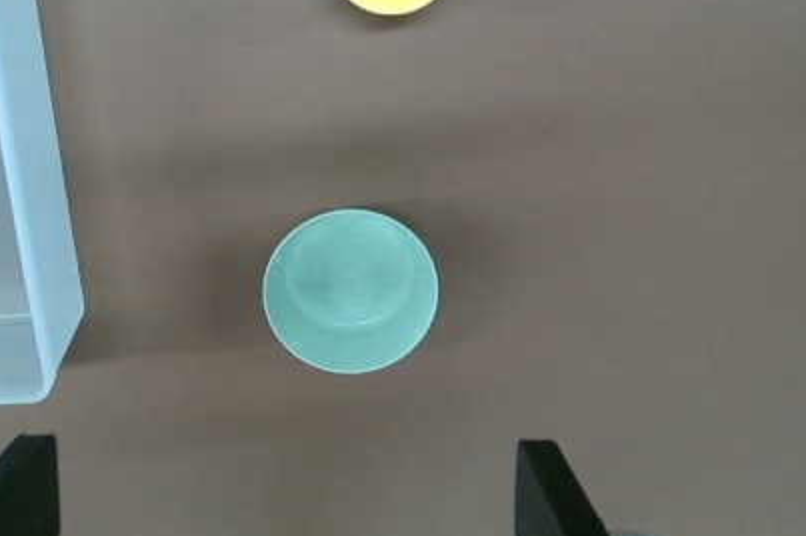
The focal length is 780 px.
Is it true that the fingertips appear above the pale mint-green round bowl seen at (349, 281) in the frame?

No.

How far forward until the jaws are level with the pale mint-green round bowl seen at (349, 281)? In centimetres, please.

Approximately 40.9 cm.

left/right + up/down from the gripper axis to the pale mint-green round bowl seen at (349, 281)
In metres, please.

0.016 m right, 0.065 m down.

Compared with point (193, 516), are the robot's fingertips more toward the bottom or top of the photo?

Top.

